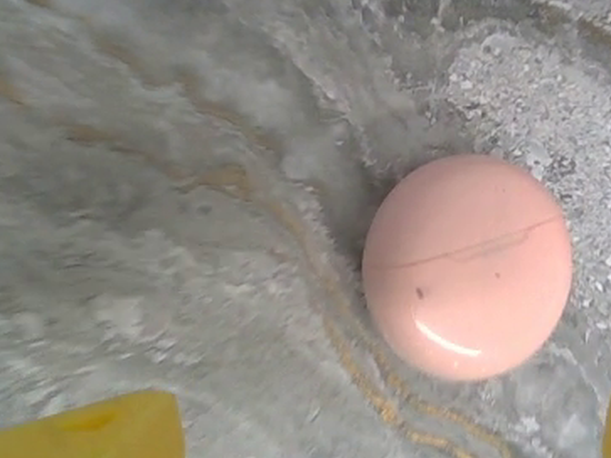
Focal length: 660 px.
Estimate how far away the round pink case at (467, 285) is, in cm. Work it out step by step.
Physical span ~ 4.8 cm
Endpoints: (467, 155), (467, 381)
Apparent span = 381 - 155 = 226 px
Distance = focal length * physical span / apparent span = 660 * 4.8 / 226 = 14.0 cm
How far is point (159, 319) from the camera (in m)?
0.135
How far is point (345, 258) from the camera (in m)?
0.150
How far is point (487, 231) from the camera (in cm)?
13.6
